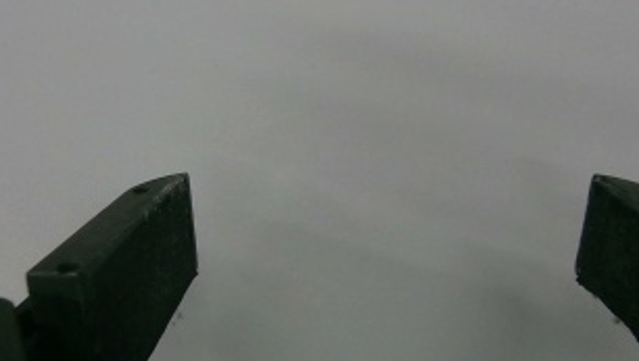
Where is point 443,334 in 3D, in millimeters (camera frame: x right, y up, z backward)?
(30, -37, -107)

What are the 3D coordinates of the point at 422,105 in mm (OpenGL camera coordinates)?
(32, 23, -137)

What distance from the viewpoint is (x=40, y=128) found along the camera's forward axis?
0.438 ft

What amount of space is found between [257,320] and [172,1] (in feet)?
0.370

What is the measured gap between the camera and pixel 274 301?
0.111m

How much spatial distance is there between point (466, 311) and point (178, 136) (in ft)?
0.299

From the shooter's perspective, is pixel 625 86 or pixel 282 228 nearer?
pixel 282 228

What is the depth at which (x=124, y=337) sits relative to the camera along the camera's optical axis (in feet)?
0.224

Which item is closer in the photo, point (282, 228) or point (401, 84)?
point (282, 228)

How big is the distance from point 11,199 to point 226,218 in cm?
5.7

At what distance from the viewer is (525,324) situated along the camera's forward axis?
0.354 ft

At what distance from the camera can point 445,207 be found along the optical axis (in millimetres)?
122

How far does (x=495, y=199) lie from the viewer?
0.123 metres

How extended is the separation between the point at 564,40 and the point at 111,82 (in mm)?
149

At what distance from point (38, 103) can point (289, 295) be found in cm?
9.5

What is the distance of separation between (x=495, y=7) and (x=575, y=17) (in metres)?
0.029

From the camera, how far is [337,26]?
0.500 feet

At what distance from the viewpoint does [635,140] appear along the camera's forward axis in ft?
0.430

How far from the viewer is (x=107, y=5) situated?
0.156m

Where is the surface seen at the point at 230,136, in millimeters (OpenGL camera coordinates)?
(-25, 13, -132)

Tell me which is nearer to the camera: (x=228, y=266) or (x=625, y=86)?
(x=228, y=266)
